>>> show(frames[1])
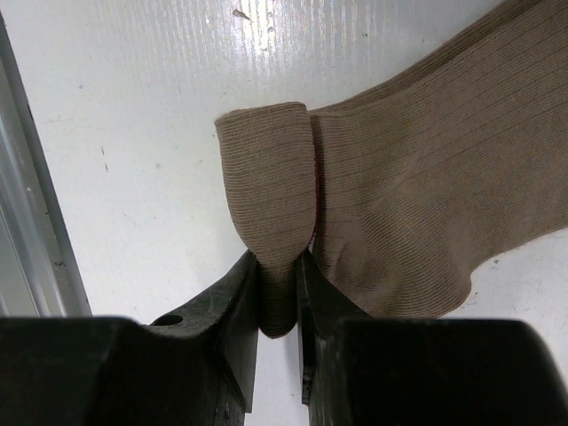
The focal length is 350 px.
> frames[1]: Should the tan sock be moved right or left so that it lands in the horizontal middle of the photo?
Left.
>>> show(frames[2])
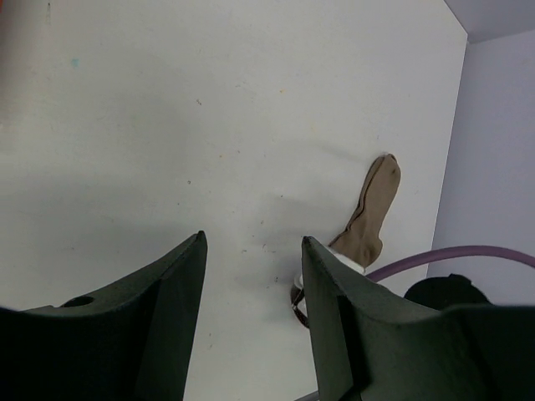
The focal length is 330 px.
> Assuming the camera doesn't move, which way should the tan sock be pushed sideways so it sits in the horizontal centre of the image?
Left.
